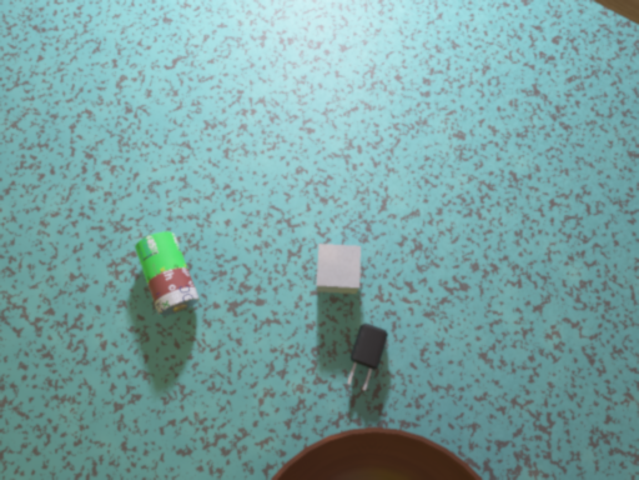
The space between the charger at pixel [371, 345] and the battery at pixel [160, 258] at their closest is 13.1 centimetres.
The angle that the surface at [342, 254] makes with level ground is 0°.
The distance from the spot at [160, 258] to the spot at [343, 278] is 14.6 centimetres.
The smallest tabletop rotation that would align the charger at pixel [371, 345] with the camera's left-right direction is 70°.
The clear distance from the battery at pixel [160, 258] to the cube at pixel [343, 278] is 9.6 centimetres.
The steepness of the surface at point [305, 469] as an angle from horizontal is 54°.
